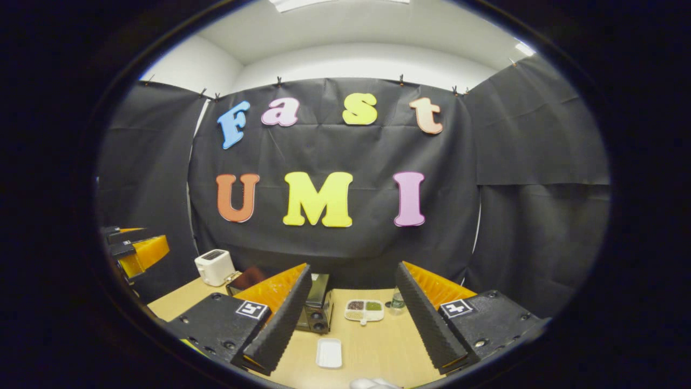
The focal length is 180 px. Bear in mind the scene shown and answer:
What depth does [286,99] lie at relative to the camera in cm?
81.1

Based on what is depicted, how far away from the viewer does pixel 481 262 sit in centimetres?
66.3

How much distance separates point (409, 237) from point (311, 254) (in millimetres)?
493

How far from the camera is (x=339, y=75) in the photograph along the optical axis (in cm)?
83.7

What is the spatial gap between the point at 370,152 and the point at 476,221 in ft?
2.413

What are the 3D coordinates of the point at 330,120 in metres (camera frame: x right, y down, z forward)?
(-0.094, -0.466, 0.830)

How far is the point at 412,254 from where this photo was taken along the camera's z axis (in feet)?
2.590

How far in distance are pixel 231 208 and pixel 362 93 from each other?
1038 millimetres

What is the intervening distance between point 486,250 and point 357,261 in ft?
2.286

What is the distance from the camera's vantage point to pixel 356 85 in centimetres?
82.5

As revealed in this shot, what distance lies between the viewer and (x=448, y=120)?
792 millimetres

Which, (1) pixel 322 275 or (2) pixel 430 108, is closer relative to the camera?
(1) pixel 322 275

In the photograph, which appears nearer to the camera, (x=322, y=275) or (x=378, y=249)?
(x=322, y=275)

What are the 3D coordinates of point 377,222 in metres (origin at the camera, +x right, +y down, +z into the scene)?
(0.140, 0.133, 0.803)

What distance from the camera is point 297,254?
0.805 meters

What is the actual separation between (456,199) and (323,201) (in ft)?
2.263

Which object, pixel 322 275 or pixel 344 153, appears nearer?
pixel 322 275

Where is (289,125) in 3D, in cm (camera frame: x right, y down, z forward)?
(-31.5, -44.0, 81.8)

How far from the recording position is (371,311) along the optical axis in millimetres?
546

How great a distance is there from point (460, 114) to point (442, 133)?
249mm

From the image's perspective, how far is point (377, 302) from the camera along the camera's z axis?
60.9 cm
